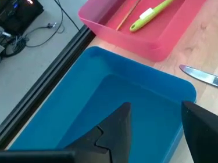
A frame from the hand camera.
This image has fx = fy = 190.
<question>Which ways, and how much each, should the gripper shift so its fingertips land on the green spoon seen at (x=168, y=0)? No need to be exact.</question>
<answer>Roughly 5 cm to the right, 7 cm up and 30 cm forward.</answer>
